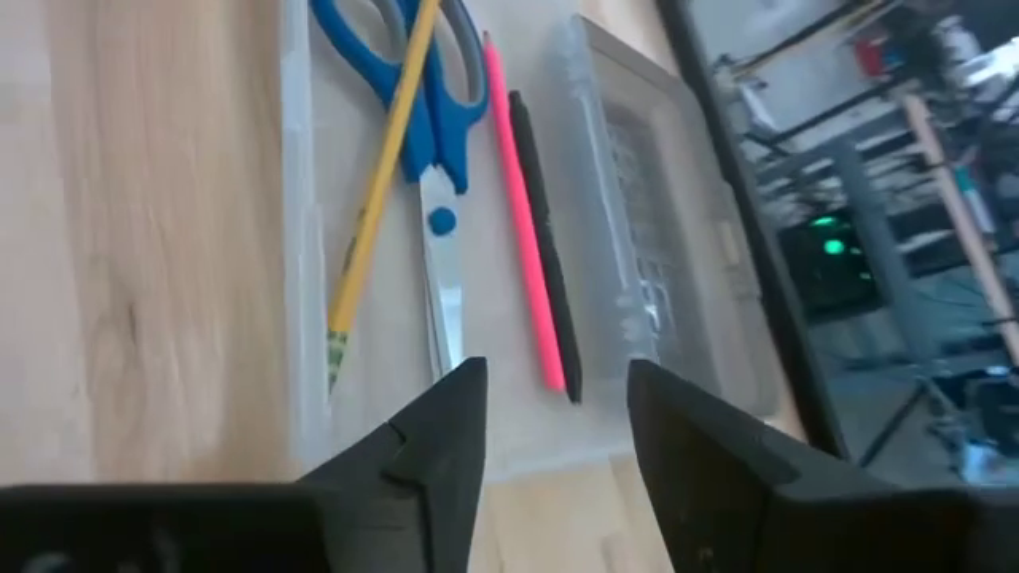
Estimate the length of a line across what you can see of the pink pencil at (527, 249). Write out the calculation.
True size ≈ 16.3 cm
Endpoints: (485, 34), (556, 390)
Size in the image = sqrt((556 - 485)^2 + (390 - 34)^2) = 363 px
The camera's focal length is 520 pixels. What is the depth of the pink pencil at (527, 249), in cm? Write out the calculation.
Depth = focal length * true size / size in the image = 520 * 16.3 / 363 = 23.3 cm
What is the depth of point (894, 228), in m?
2.39
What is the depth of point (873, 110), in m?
2.54
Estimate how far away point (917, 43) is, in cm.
244.3
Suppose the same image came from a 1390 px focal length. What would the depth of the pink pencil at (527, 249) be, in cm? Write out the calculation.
Depth = focal length * true size / size in the image = 1390 * 16.3 / 363 = 62.4 cm
